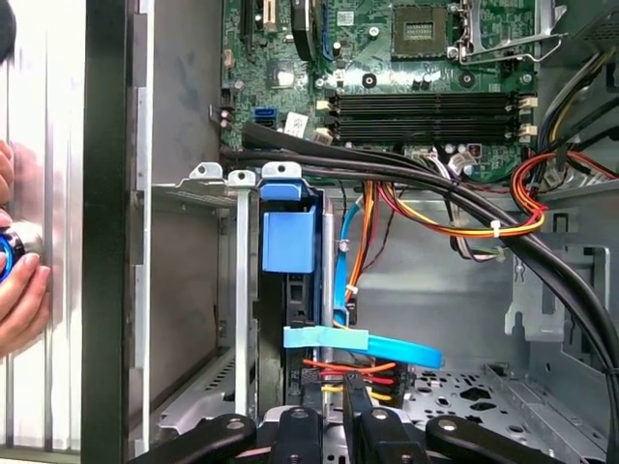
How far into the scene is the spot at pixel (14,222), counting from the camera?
About 0.348 m.

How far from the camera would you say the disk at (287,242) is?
About 0.167 m.

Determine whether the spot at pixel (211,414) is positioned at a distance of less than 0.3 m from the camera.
Yes.

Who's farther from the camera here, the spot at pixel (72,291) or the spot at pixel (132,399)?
The spot at pixel (72,291).

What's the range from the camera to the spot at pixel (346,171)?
About 0.235 m.

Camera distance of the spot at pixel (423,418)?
About 0.229 m.

